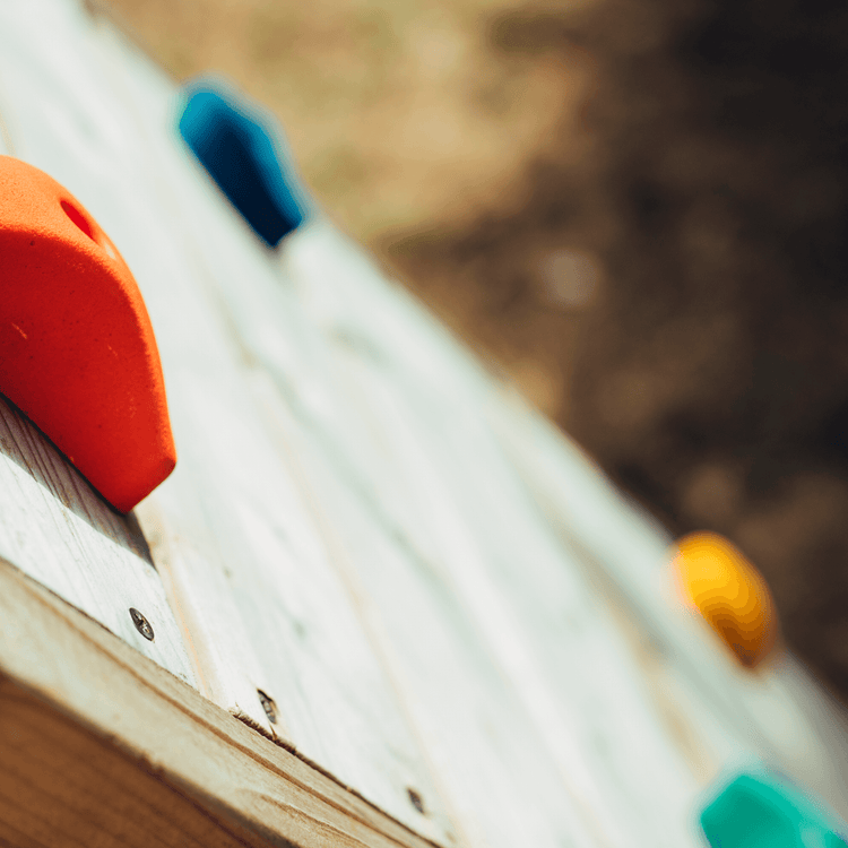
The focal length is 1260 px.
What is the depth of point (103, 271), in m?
0.401
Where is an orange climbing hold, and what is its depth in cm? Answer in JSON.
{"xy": [727, 595], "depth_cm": 82.5}
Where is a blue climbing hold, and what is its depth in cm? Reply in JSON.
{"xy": [244, 157], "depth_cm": 67.6}
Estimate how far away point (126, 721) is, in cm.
36.9
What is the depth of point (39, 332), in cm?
39.8
